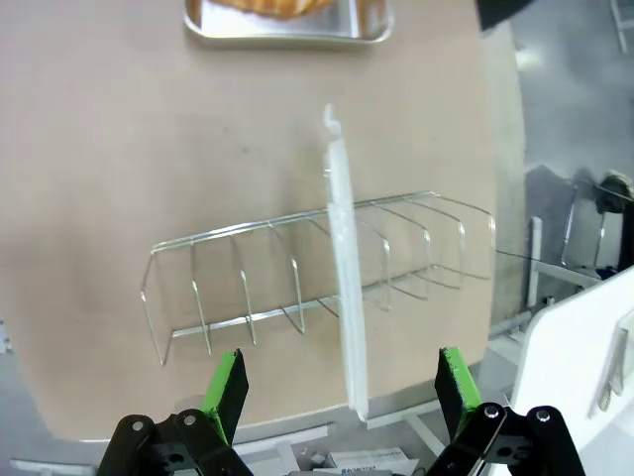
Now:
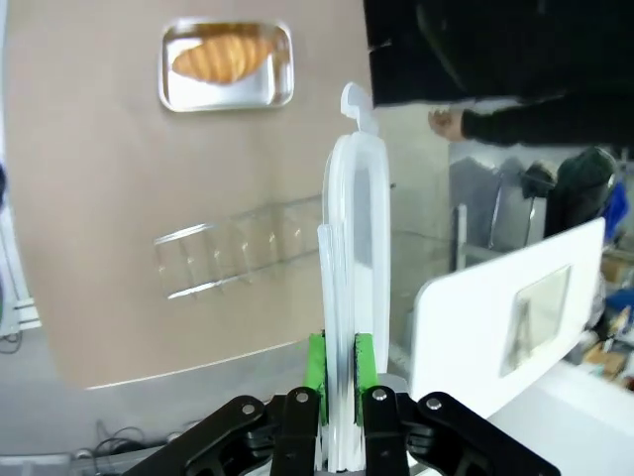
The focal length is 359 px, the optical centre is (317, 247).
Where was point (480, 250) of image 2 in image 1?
[554, 268]
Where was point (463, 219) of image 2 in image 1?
[537, 234]
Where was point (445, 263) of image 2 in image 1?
[518, 280]
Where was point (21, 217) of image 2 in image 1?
out of view
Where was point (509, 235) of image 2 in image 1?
[581, 252]
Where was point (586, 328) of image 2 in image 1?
out of view
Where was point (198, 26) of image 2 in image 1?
out of view
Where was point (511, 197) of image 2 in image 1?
[583, 211]
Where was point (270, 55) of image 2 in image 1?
out of view
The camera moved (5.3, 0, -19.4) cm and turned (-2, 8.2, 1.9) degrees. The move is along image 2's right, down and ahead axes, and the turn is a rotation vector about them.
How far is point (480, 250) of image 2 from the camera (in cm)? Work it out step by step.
Same point in image 1: (554, 268)
Lens distortion: too large to triangulate
Depth ≈ 197.5 cm
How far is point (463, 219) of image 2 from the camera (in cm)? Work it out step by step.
Same point in image 1: (537, 234)
Lens distortion: too large to triangulate
Depth ≈ 190.2 cm
